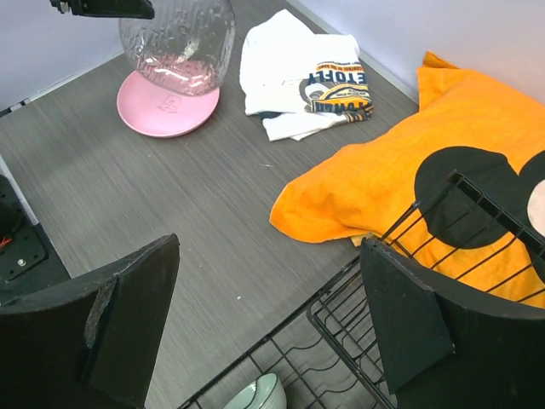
(1) Say which is nearer to the lens: pixel (x=14, y=331) or pixel (x=241, y=215).
[A] pixel (x=14, y=331) [B] pixel (x=241, y=215)
Solution: A
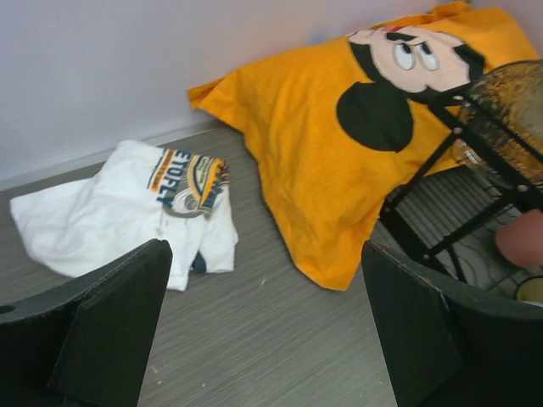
(2) Say which is nearer to the lens: pixel (x=245, y=145) or pixel (x=434, y=276).
[A] pixel (x=434, y=276) [B] pixel (x=245, y=145)
Solution: A
